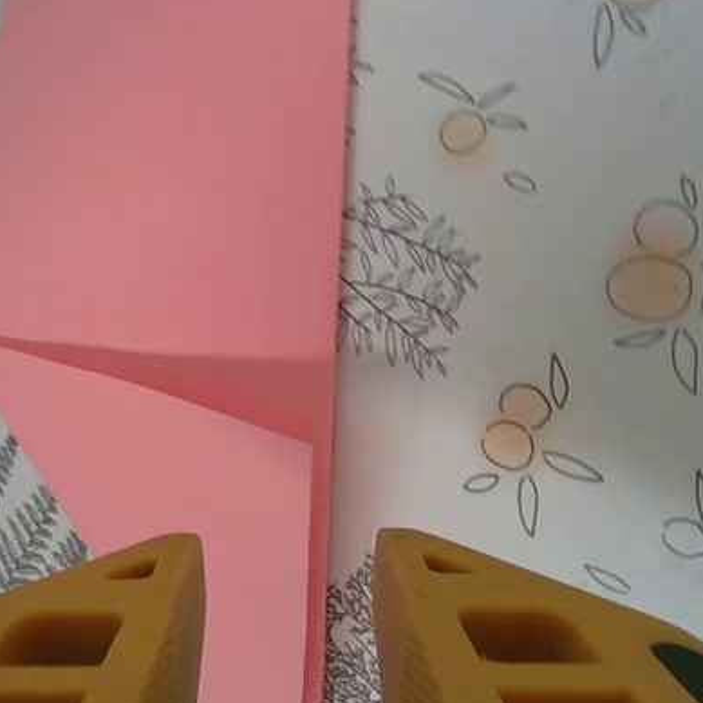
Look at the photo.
need to line up on the paper at (149, 259), how much each way
Roughly is fine. Tell me briefly.
Needs 3 centimeters to the left and 1 centimeter up to point at the paper at (149, 259).
How deep is the paper at (149, 259) relative to the fingertips, in the gripper's pointing direction? Roughly is fine. Tell me briefly.
9 centimeters from the fingertips.
